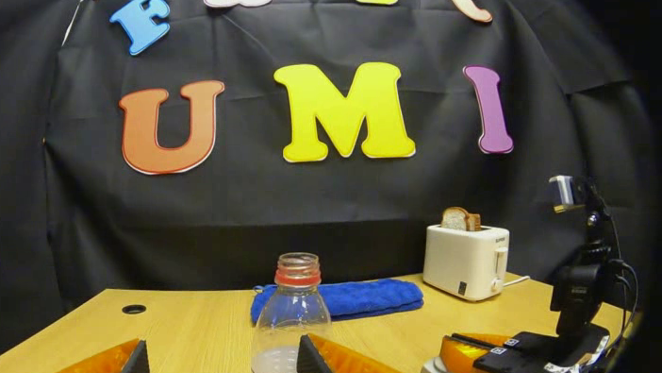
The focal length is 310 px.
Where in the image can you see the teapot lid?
[431, 370]

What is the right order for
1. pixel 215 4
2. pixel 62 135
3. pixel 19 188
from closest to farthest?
pixel 19 188
pixel 62 135
pixel 215 4

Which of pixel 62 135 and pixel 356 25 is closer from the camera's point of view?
pixel 62 135

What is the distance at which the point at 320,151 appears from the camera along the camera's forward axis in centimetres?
71.5

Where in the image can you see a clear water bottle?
(286,355)

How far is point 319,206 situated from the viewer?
0.692 metres

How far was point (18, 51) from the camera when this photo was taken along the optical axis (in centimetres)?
41.6

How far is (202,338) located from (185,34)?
35.85 inches

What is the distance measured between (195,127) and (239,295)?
1.563 feet

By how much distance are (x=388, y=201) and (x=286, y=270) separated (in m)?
0.577

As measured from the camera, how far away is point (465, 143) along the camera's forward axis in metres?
0.768

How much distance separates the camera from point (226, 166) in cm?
67.1

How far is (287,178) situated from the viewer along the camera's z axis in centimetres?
69.0

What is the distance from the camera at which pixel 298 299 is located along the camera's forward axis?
0.556 feet

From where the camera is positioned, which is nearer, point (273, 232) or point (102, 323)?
point (102, 323)

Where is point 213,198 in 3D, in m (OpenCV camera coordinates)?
(-0.270, 0.031, 0.650)

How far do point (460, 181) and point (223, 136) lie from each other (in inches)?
24.80

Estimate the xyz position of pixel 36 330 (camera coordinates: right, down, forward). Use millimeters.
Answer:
(-691, 409, 376)

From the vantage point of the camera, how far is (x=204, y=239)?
2.082 ft
